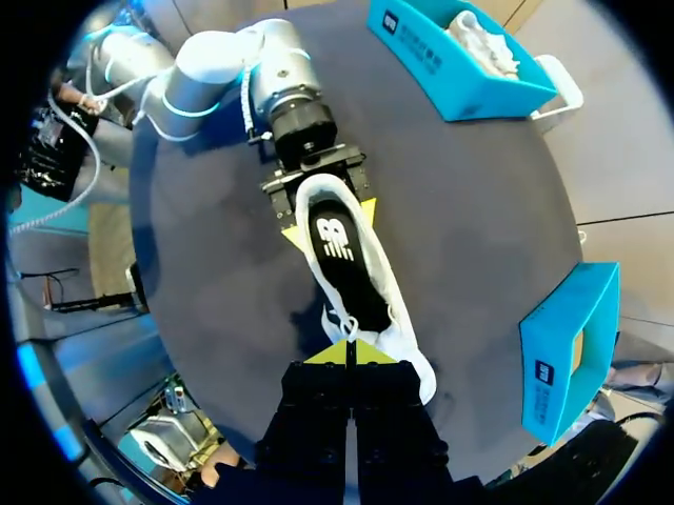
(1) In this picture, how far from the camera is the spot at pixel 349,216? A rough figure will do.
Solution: 266 mm
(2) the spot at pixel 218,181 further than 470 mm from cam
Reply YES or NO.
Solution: NO
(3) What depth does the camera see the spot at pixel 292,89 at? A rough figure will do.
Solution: 204 mm
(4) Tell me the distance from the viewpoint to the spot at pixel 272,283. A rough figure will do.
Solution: 300 mm
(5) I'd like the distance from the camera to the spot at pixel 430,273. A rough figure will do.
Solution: 318 mm
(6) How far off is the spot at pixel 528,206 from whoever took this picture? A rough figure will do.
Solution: 337 mm
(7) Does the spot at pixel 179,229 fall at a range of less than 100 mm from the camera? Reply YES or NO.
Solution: NO
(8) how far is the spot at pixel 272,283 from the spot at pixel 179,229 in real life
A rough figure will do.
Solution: 196 mm
